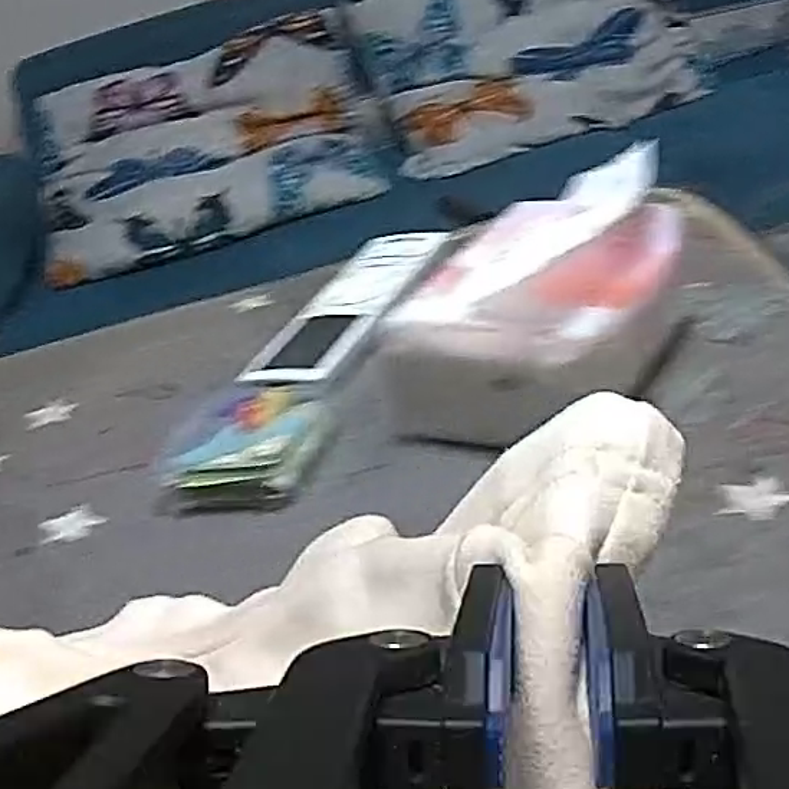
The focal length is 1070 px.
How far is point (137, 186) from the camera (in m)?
1.782
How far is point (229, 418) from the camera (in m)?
0.451
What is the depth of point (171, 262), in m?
1.683
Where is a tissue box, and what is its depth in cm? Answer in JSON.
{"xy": [474, 358], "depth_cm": 40.0}
